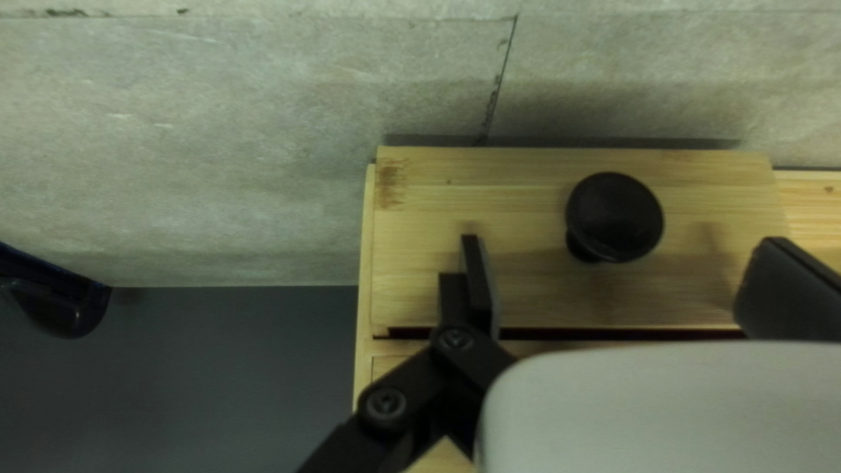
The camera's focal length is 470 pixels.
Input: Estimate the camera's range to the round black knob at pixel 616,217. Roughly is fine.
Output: Around 16 centimeters.
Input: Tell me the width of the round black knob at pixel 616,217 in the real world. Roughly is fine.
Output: That'd be about 3 centimeters.
